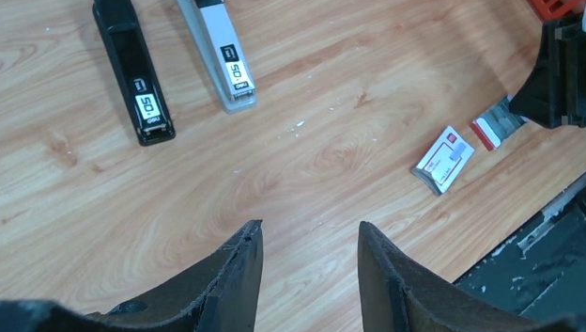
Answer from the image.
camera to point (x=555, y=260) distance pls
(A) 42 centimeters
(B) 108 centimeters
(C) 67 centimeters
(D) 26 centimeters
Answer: (A)
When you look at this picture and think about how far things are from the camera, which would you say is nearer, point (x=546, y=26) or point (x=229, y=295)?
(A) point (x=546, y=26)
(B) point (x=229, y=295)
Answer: (B)
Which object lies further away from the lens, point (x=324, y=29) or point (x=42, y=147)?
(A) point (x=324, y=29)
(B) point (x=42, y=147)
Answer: (A)
